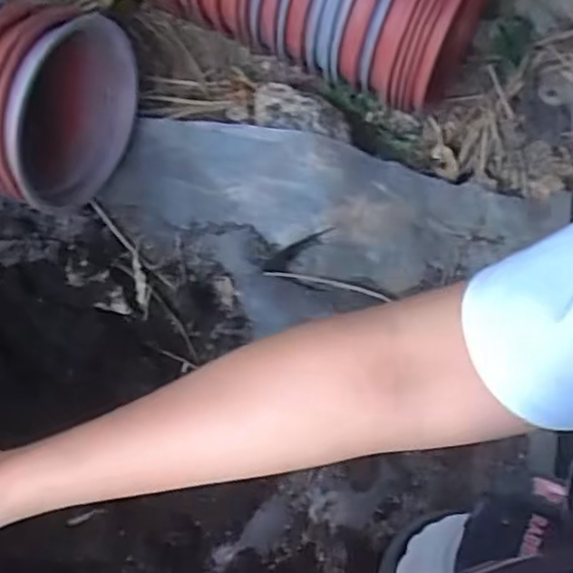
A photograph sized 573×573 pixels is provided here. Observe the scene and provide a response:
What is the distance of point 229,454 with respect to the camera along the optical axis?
0.346 metres

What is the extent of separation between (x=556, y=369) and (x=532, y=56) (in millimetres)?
655

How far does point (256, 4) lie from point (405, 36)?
0.164 m

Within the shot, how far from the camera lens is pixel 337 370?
12.77 inches

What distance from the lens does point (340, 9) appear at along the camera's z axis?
0.700m

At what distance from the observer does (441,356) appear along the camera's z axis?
312 mm

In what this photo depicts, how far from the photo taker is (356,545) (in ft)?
1.719

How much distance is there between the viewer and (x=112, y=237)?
0.670m

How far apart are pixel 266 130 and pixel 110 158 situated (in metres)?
0.160

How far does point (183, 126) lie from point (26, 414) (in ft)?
1.117

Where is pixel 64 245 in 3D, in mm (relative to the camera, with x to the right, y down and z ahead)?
(-217, -40, 667)

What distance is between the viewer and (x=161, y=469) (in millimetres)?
353

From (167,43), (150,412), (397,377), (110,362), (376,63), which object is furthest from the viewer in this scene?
(167,43)

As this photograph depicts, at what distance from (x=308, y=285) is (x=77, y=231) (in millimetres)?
235

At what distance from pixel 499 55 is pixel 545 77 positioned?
5.9 centimetres

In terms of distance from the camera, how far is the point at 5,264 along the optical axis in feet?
2.089

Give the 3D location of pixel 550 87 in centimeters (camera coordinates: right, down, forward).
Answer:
(30.9, -23.3, 79.8)

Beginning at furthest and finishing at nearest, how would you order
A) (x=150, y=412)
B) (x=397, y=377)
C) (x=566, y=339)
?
(x=150, y=412) → (x=397, y=377) → (x=566, y=339)

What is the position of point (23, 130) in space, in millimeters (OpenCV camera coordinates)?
(-238, -141, 614)

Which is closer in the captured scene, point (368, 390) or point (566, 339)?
point (566, 339)

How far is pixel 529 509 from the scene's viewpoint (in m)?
0.476

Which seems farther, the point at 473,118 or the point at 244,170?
the point at 473,118

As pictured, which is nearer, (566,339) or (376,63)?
(566,339)
